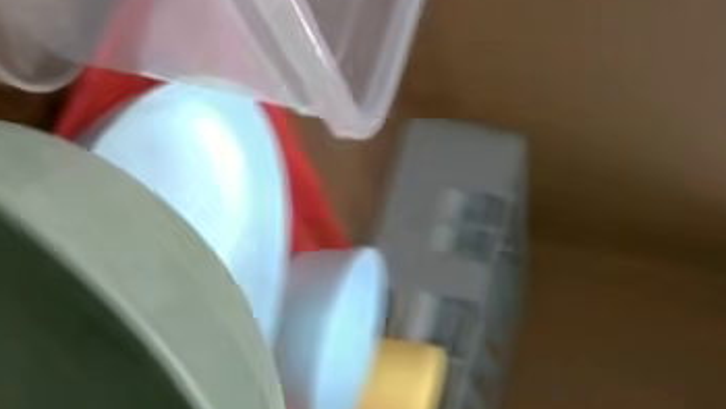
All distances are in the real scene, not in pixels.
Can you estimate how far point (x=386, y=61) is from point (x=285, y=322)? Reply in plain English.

That's roughly 0.220 meters.

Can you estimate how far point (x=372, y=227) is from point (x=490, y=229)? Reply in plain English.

That's roughly 0.097 meters.

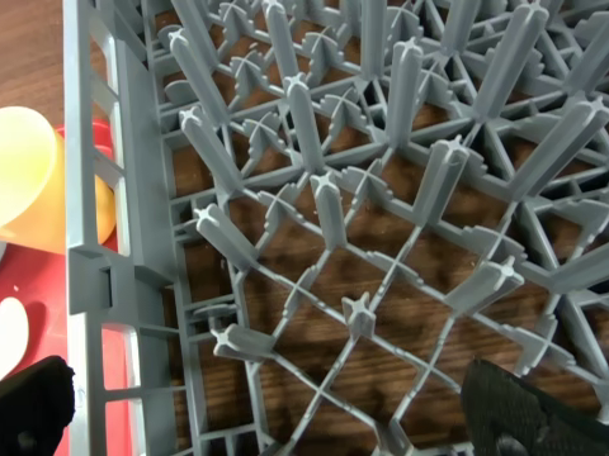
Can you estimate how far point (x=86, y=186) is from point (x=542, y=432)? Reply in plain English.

That's roughly 0.185 meters.

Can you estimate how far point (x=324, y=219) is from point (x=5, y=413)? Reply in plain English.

That's roughly 0.161 meters.

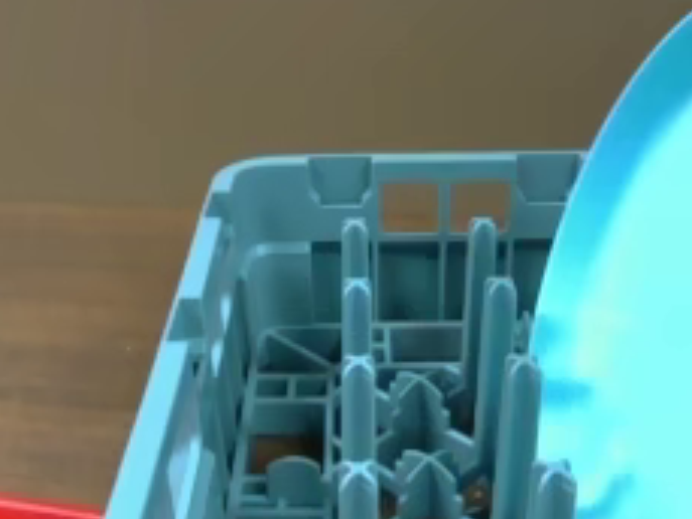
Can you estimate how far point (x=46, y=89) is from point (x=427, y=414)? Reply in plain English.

That's roughly 0.372 meters.

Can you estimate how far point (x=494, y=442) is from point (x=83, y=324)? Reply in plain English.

That's roughly 0.247 meters.

